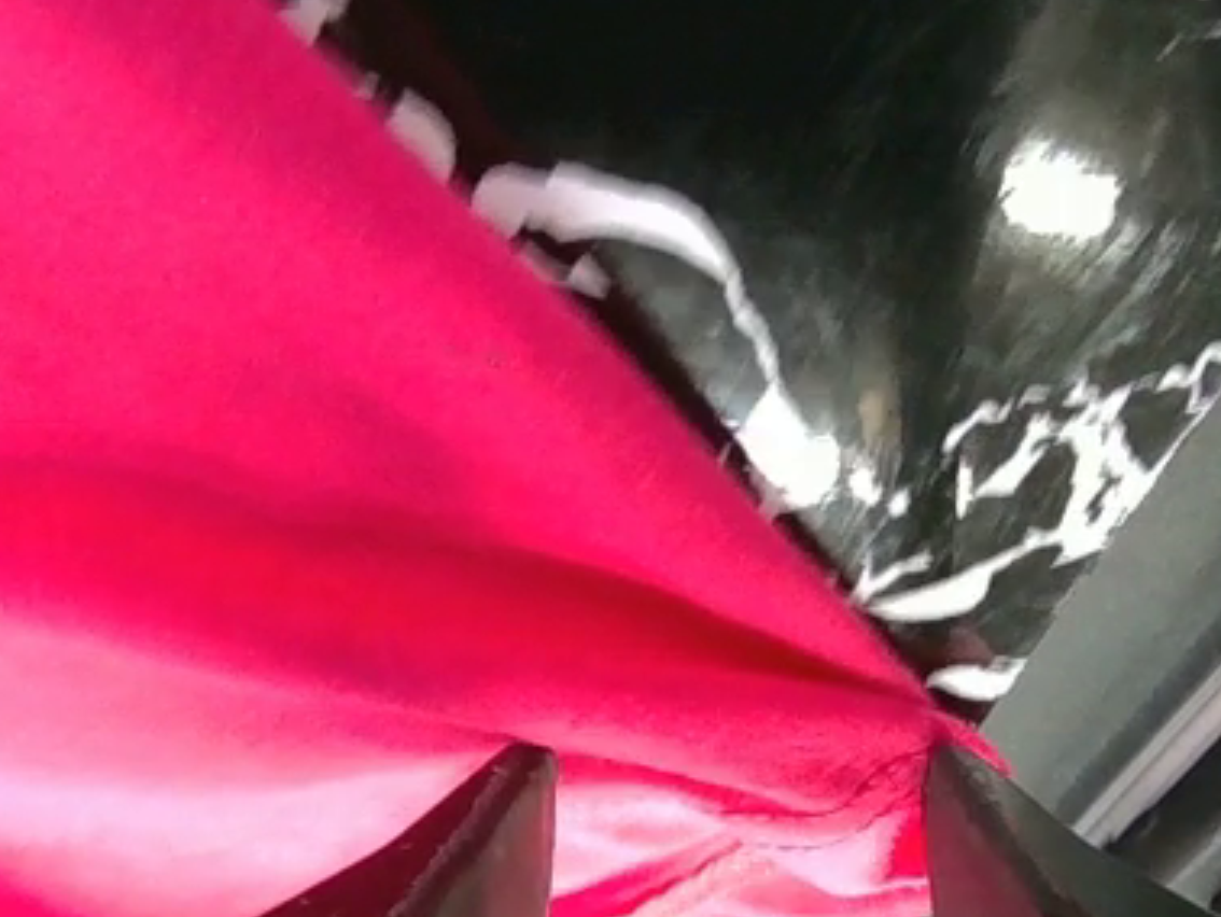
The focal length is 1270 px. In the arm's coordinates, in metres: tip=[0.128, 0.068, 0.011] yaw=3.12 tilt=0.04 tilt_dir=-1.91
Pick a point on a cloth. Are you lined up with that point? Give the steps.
Cloth: pixel (176, 492)
Where the gripper would land: (737, 782)
Gap right in the image ~ -0.053 m
Gap up in the image ~ 0.043 m
Image right, in the arm's axes = (cos(yaw), sin(yaw)) = (cos(3.12), sin(3.12)) = (-1.000, 0.022)
Image up, in the arm's axes = (-sin(yaw), cos(yaw)) = (-0.022, -1.000)
Move = gap right * image right + gap up * image up = -0.053 * (-1.000, 0.022) + 0.043 * (-0.022, -1.000) = (0.052, -0.044) m
Goal = tip + move = (0.128, 0.068) + (0.052, -0.044) = (0.180, 0.024) m
Distance to move = sqrt(0.052**2 + (-0.044)**2) = 0.068 m
Lined up (within 0.02 m)? 0.068 >= 0.02, so no
